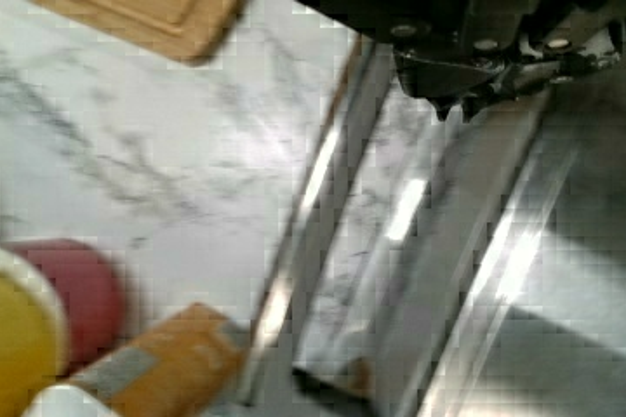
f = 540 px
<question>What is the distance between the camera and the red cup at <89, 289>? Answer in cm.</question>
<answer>36.5 centimeters</answer>
